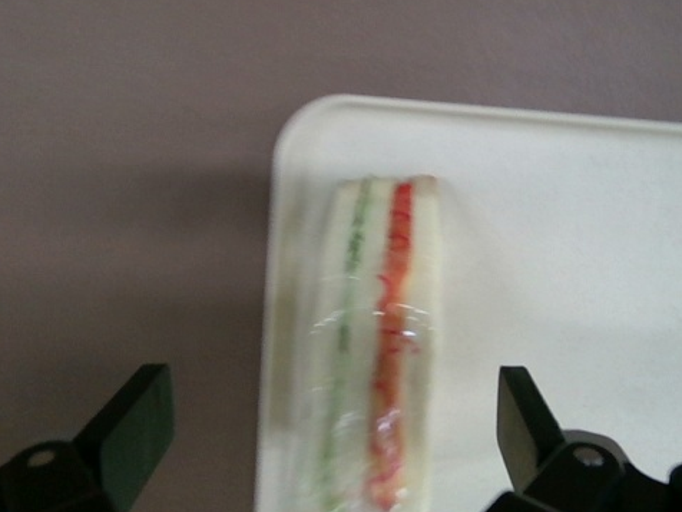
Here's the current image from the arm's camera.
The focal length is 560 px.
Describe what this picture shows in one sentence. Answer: A sandwich in clear plastic wrap lies on a white tray on a brownish surface, with the two dark jaws of a gripper at the bottom of the view.
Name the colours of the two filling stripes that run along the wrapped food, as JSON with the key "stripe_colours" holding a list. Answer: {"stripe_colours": ["green", "red"]}
Is the smooth matt cream tray at (635, 274) left or right of the gripper, and by how much (centimeters)? Answer: right 13.8
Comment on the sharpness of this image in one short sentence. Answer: The image is rather blurry, with soft detail on the food and the tray.
How far forward along the approach axis does the smooth matt cream tray at (635, 274) sit relative to the gripper's fingertips (centimeters)? Answer: 10.9
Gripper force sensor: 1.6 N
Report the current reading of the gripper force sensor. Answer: 1.6 N
